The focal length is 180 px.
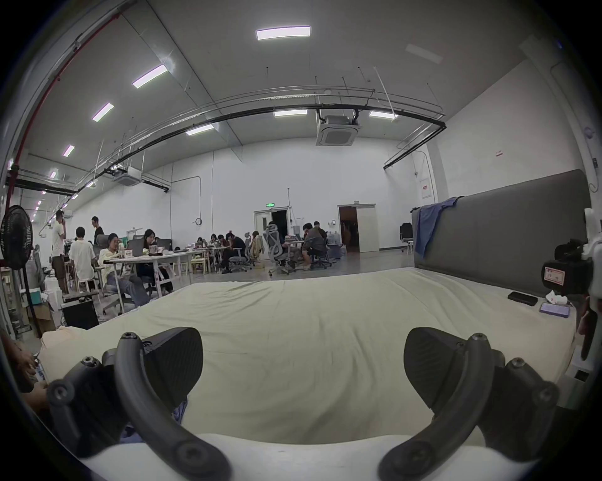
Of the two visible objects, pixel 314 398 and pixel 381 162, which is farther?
pixel 381 162

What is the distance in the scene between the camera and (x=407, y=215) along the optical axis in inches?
287.88

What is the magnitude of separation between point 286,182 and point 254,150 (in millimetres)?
2154

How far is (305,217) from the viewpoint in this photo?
7332 mm

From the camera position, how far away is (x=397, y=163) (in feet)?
23.733

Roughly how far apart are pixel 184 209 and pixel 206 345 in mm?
8760

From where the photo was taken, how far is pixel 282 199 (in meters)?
7.308

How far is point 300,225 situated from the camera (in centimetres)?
732.3

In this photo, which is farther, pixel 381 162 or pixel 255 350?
pixel 381 162

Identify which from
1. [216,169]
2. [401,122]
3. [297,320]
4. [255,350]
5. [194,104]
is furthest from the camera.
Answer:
[216,169]

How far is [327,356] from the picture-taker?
42.6cm

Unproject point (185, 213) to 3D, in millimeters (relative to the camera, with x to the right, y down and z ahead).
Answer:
(-5486, -1326, 7245)

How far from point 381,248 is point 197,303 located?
7698mm

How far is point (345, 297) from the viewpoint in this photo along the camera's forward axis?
91.1 cm

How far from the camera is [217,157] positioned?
7210 millimetres

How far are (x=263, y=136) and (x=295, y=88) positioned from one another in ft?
11.030

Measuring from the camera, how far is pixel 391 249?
24.136 ft

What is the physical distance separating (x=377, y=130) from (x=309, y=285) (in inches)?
313.91

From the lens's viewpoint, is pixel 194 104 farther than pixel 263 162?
No

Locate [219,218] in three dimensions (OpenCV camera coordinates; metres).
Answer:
(-3.567, -0.997, 7.287)

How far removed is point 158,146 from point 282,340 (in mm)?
8885

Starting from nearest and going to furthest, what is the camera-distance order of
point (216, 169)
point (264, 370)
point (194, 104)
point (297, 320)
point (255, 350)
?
point (264, 370)
point (255, 350)
point (297, 320)
point (194, 104)
point (216, 169)

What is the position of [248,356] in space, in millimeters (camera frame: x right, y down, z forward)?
(-153, 336, 435)
